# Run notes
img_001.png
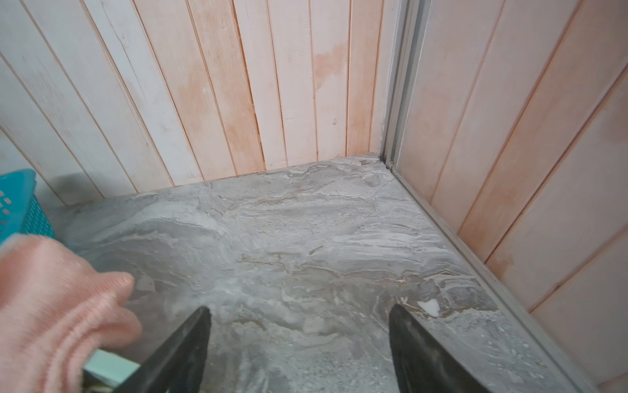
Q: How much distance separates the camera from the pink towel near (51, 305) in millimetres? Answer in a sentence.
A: I'd estimate 169 millimetres.
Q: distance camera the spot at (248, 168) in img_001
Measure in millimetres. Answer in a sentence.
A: Its depth is about 483 millimetres.
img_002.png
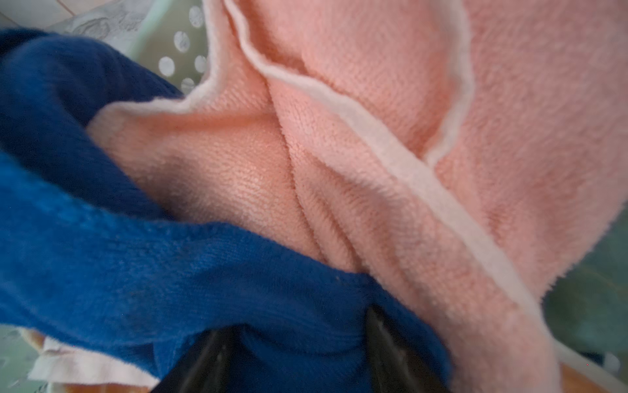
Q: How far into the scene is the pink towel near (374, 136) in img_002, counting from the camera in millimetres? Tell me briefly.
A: Depth: 63 millimetres.
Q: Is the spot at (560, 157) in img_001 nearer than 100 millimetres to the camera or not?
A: No
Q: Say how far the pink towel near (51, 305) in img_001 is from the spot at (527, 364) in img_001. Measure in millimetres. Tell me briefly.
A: 405 millimetres or so.
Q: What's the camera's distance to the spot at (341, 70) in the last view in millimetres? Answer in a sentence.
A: It's 65 millimetres away.
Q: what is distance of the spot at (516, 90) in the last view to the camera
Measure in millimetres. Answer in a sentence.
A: I'd estimate 60 millimetres.
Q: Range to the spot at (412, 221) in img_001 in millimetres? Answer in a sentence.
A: The camera is 320 millimetres from the spot at (412, 221) in img_001.
